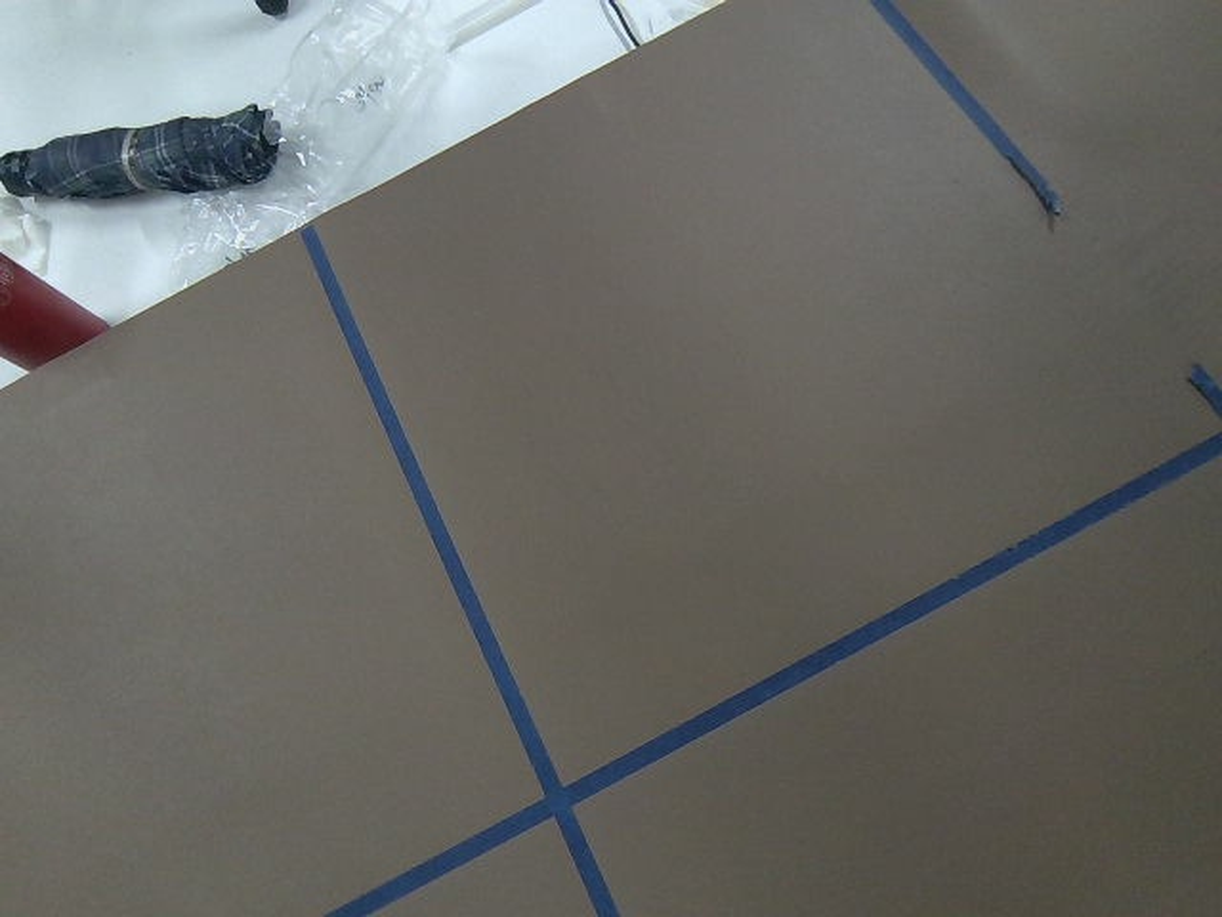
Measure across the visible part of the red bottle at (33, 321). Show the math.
Physical size ≈ 6.1 cm
Opposite edges: (8, 360), (55, 289)
Size in pixels = √((55 - 8)² + (360 - 289)²) = 85 px
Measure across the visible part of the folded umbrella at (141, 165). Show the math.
Physical size ≈ 4.9 cm
Opposite edges: (136, 129), (146, 191)
Size in pixels = √((146 - 136)² + (191 - 129)²) = 63 px
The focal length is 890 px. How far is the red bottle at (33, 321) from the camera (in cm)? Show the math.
Distance from the camera = focal length · physical size / size in pixels = 890 · 6.1 / 85 = 63.9 cm
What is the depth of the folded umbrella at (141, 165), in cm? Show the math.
Distance from the camera = focal length · physical size / size in pixels = 890 · 4.9 / 63 = 69.2 cm
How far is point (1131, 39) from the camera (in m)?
0.54
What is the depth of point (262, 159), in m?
0.70
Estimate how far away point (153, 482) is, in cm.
55.1
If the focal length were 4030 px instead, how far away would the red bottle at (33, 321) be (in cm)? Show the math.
Distance from the camera = focal length · physical size / size in pixels = 4030 · 6.1 / 85 = 289.2 cm
